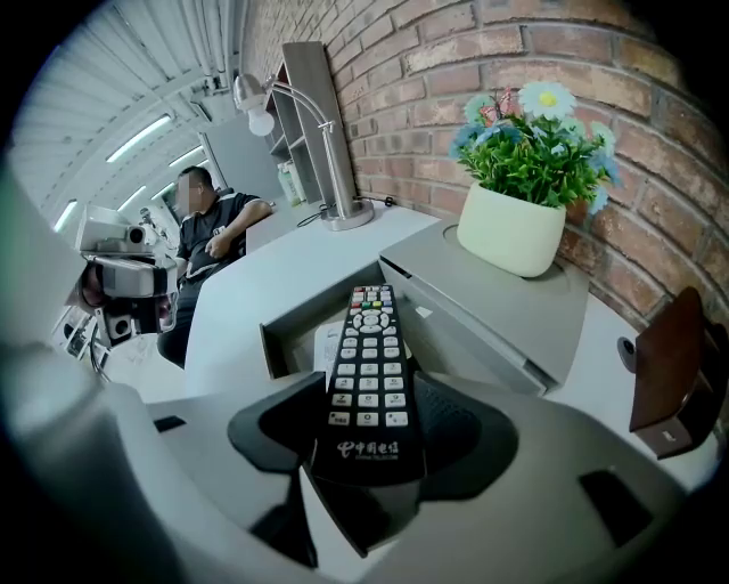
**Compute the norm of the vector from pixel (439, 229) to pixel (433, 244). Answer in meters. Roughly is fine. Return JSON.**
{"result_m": 0.05}

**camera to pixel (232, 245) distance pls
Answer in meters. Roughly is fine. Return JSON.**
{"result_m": 0.75}

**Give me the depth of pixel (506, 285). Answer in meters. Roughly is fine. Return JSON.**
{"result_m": 0.15}

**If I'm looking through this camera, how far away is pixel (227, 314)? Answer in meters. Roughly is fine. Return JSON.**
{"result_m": 0.27}

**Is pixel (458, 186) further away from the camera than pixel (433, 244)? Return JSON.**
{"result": true}

